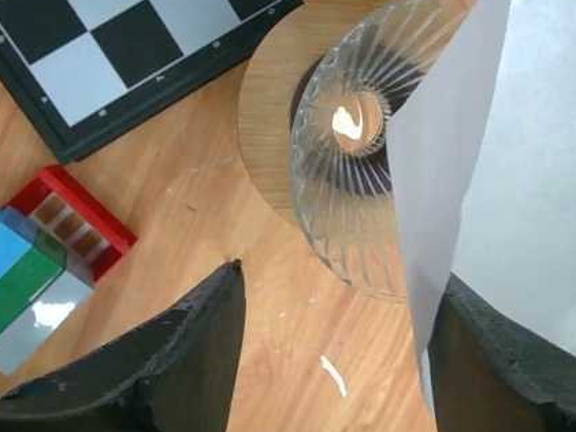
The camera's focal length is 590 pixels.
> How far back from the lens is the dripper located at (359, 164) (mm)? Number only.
227
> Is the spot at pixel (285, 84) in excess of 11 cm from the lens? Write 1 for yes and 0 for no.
1
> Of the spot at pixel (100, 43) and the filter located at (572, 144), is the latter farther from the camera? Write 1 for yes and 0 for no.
0
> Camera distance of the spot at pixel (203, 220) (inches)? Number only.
14.7
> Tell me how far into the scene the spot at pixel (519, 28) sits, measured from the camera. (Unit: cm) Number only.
14.3
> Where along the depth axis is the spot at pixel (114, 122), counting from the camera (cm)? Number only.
32.4
